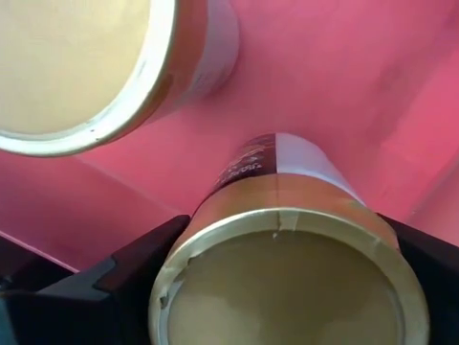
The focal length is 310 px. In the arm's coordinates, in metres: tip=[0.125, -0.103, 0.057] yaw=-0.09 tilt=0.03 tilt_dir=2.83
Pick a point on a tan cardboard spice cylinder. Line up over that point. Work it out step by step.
Tan cardboard spice cylinder: pixel (287, 272)
Spot straight below the gripper: (273, 229)
Offset right in the picture ≈ 0.000 m
Offset up in the picture ≈ 0.013 m (as if seen from straight overhead; perspective puts the point's pixel below the landing spot)
Picture right, in the arm's axes = (cos(yaw), sin(yaw)) = (cos(-0.09), sin(-0.09)) = (0.996, -0.090)
Picture up, in the arm's axes = (-sin(yaw), cos(yaw)) = (0.090, 0.996)
Move = offset right * picture right + offset up * picture up = 0.000 * (0.996, -0.090) + 0.013 * (0.090, 0.996) = (0.001, 0.013) m
New position = tip + move = (0.125, -0.103) + (0.001, 0.013) = (0.126, -0.090) m
Distance to move = sqrt(0.001^2 + 0.013^2) = 0.013 m
Lined up already (within 0.02 m)? 0.013 < 0.02, so yes
